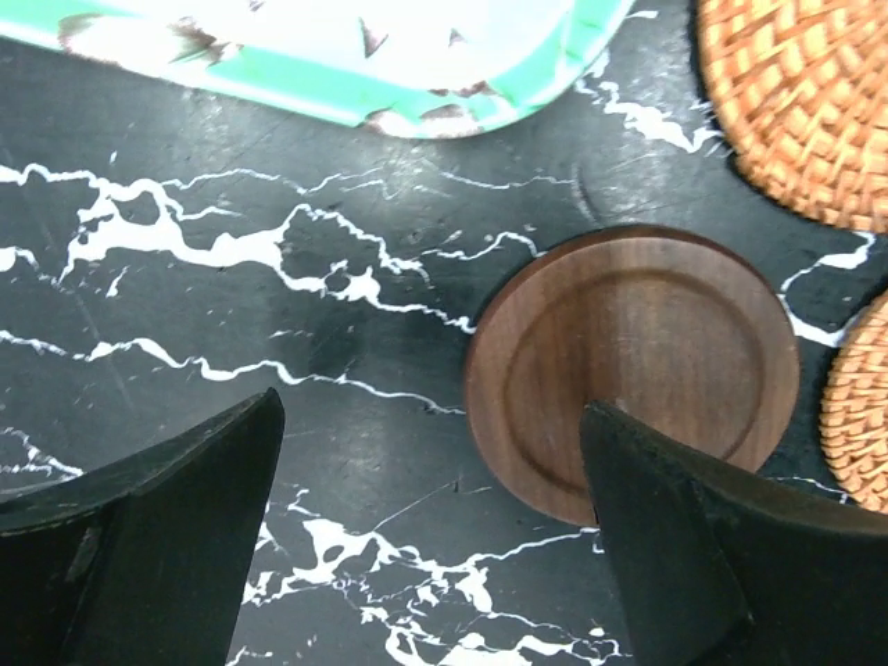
Would moving the gripper 3 cm in its pointing direction leave it still before the wicker coaster at (794, 68)? (Y/N)
Y.
gripper has to go left to reach the wicker coaster at (794, 68)? (Y/N)
N.
Where does the rimmed wooden coaster at (648, 319) sit, left or right, with respect to the gripper? Reply in plain English.
Horizontally, the rimmed wooden coaster at (648, 319) is offset from the gripper to the right.
